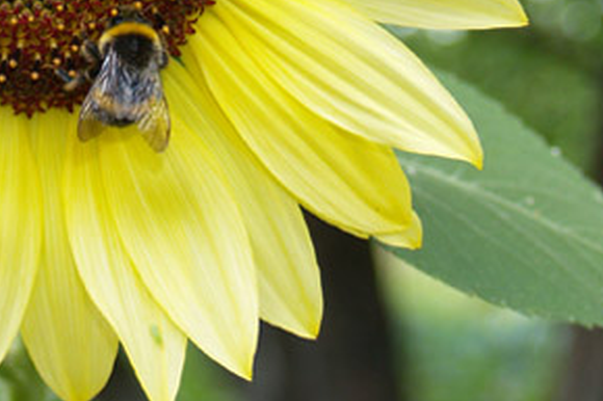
The distance between the lens and the bumblebee at x=123, y=82 is 11.1 in.
